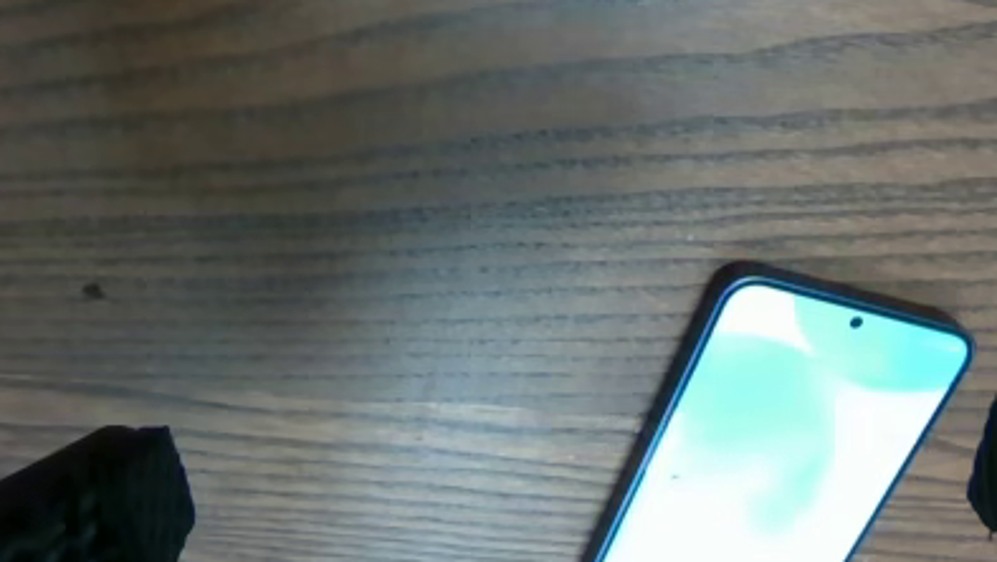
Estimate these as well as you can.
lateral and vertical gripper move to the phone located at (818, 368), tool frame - right by 6.9 cm / down by 6.4 cm
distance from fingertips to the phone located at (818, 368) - 13.7 cm
